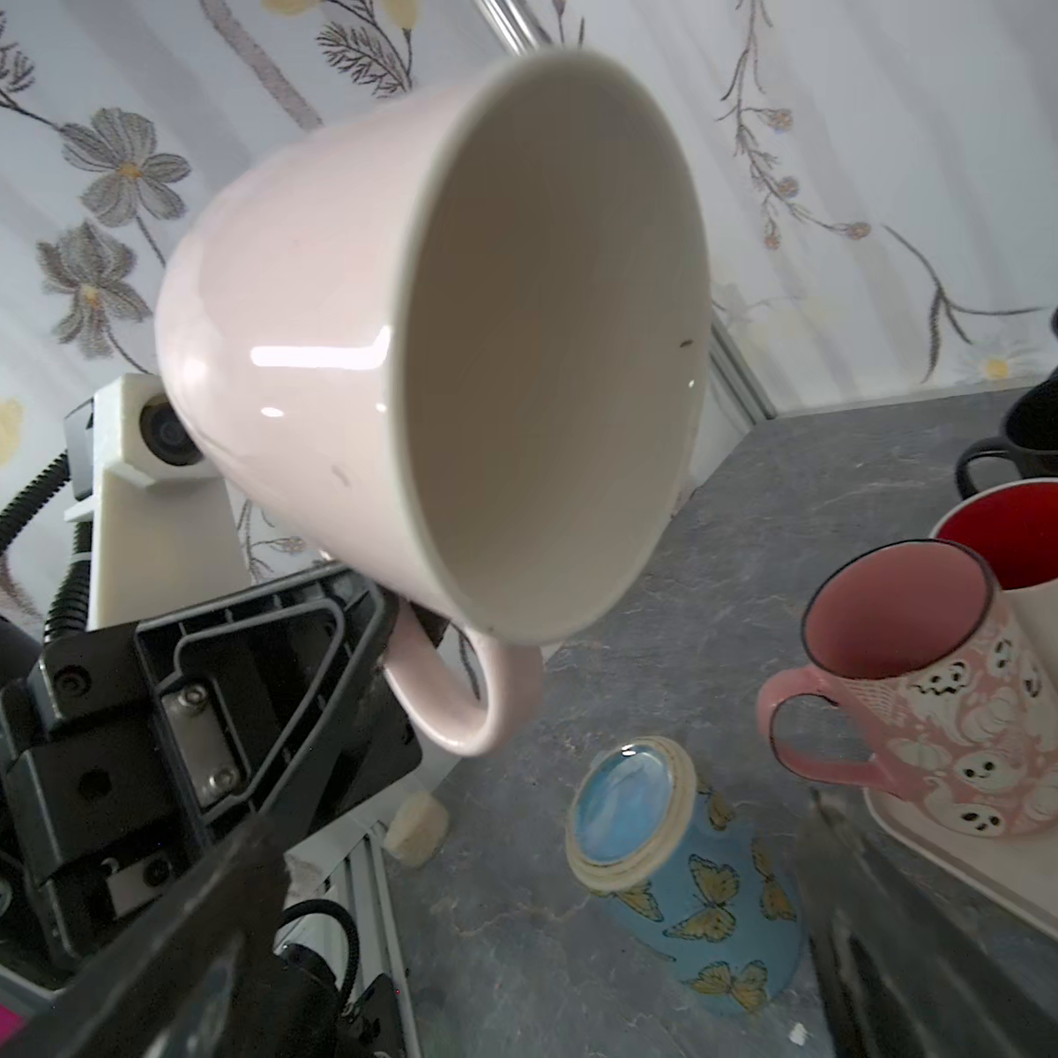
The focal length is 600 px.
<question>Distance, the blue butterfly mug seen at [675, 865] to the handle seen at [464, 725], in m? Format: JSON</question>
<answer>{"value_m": 0.220}</answer>
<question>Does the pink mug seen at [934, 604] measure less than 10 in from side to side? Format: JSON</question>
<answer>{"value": true}</answer>
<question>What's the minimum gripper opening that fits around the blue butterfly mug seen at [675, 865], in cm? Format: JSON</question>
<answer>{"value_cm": 7.9}</answer>
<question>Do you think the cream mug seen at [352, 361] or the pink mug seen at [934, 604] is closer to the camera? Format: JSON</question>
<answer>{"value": "cream mug"}</answer>
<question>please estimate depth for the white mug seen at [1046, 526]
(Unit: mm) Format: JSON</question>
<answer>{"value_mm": 331}</answer>
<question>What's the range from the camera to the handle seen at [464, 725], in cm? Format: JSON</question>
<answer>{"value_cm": 12.0}</answer>
